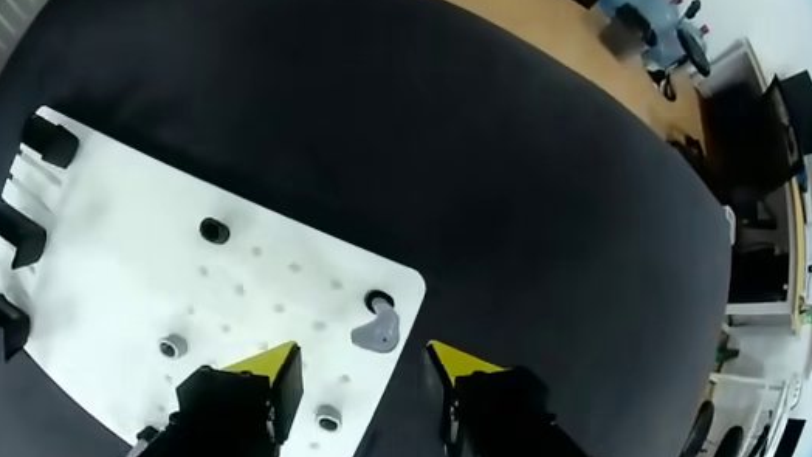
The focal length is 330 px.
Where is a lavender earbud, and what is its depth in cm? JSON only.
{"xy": [378, 329], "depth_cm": 11.8}
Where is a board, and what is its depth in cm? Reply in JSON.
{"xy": [113, 256], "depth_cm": 13.3}
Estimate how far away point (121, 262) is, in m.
0.134
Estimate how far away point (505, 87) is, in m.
0.184
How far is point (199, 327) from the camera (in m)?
0.136
